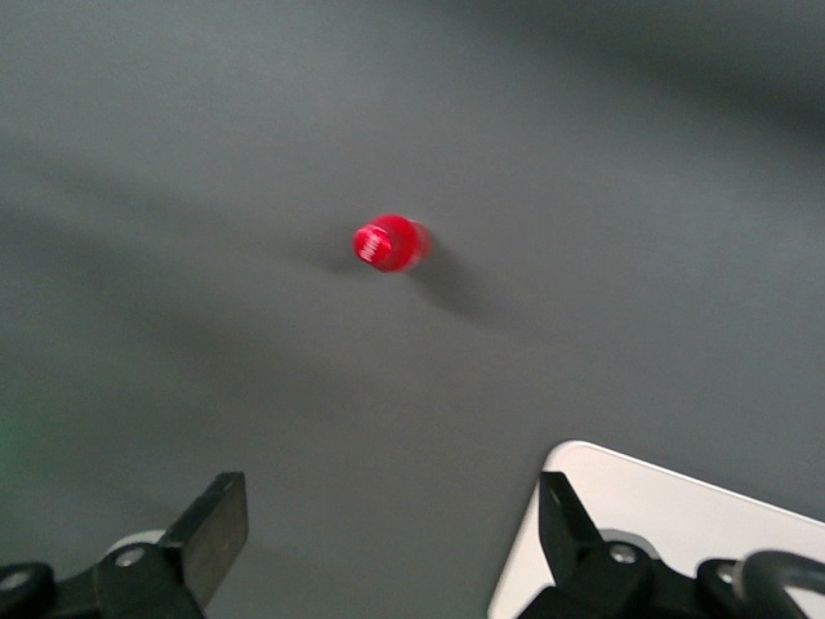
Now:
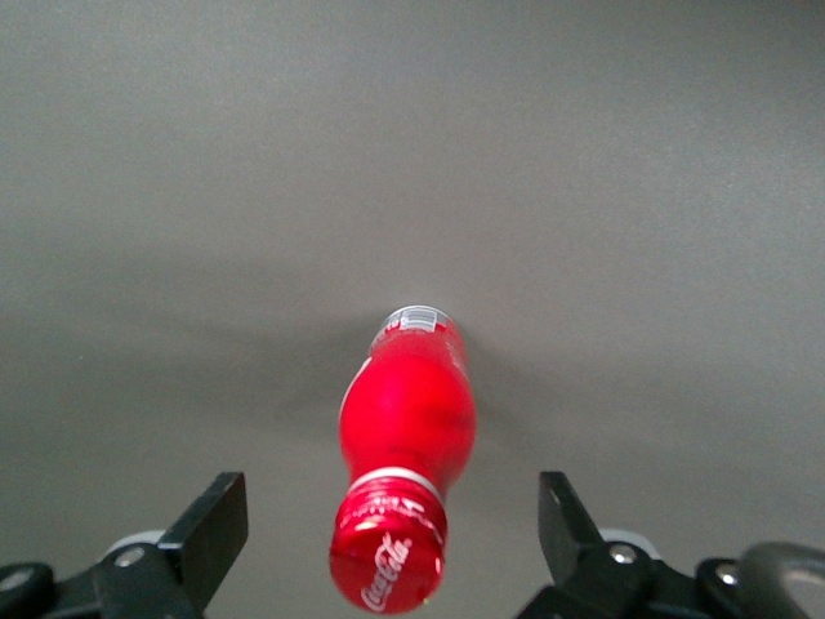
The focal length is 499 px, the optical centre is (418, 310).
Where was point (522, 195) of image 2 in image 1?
[466, 171]
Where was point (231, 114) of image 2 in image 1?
[325, 118]
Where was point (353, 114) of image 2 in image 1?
[385, 123]
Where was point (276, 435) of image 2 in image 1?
[326, 288]
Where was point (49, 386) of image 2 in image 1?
[213, 250]
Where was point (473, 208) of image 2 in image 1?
[441, 176]
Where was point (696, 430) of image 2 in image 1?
[554, 310]
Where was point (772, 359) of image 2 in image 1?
[597, 273]
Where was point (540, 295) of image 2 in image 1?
[472, 225]
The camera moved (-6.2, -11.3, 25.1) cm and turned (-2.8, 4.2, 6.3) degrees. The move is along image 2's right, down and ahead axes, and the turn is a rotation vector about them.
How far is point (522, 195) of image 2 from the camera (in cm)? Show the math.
Same point in image 1: (466, 171)
Lens distortion: small
With the camera's turn undone = (466, 171) rotated by (2.8, -4.2, -6.3) degrees = (413, 142)
Parallax in x = 413 - 522 = -109 px
Pixels from centre = 413 - 418 = -5 px
Depth = (focal length * move right - pixels from centre * move ahead) / parallax = (499 * (-6.2) - (-5) * 25.1) / (-109) = (-3093.8 - (-125.5)) / (-109) = -2968.3 / (-109) = 27.2 cm
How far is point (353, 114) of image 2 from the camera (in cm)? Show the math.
Same point in image 1: (385, 123)
Lens distortion: small
With the camera's turn undone = (385, 123) rotated by (2.8, -4.2, -6.3) degrees = (325, 100)
Parallax in x = 325 - 353 = -28 px
Pixels from centre = 325 - 418 = -93 px
Depth = (focal length * move right - pixels from centre * move ahead) / parallax = (499 * (-6.2) - (-93) * 25.1) / (-28) = (-3093.8 - (-2334.3)) / (-28) = -759.5 / (-28) = 27.1 cm
